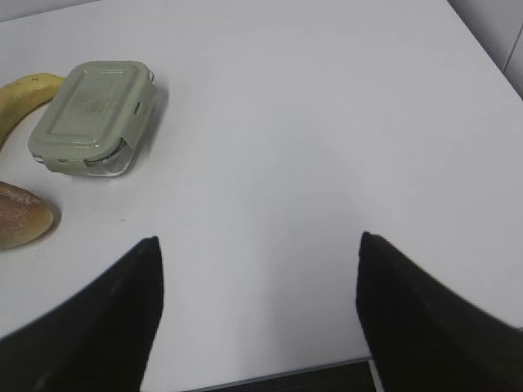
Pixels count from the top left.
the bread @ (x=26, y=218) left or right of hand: Left
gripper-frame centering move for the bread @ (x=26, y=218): Left: 21 centimeters, then down: 11 centimeters
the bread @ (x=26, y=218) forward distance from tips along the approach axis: 23 centimeters
